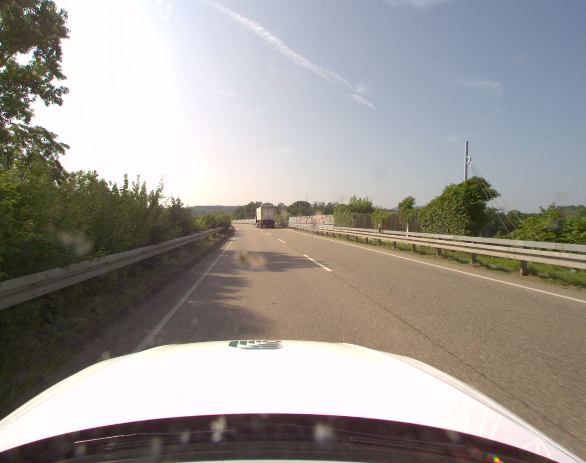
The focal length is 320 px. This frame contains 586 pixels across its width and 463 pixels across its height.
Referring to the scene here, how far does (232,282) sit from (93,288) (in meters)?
3.38

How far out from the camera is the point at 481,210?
17295mm

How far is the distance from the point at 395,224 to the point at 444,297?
61.3ft

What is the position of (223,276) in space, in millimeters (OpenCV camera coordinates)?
(-1936, 1218, 8701)

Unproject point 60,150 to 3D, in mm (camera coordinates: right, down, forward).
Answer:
(-23430, -8075, 29260)

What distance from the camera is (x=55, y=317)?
4247mm

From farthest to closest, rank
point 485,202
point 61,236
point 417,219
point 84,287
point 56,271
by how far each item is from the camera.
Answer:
point 417,219
point 485,202
point 84,287
point 56,271
point 61,236

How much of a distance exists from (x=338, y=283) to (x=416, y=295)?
1792mm

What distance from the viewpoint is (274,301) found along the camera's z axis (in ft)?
20.2

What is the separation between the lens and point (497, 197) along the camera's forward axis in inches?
681

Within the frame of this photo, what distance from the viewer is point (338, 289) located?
7.41m

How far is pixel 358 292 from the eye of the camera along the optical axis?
7.00m

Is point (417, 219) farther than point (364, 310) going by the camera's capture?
Yes

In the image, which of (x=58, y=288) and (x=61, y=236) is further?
(x=58, y=288)

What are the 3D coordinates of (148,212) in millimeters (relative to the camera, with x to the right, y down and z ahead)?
(-3807, -491, 7969)

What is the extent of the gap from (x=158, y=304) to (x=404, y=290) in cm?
506

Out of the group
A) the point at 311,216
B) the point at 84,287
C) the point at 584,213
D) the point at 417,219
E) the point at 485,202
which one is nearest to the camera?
the point at 84,287

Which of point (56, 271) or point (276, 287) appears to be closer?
point (56, 271)

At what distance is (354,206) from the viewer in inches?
1405

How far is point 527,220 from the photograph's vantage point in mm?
15992

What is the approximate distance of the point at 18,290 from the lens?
3.38m

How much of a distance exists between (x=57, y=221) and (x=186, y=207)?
11.6 m

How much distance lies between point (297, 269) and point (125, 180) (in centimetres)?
564
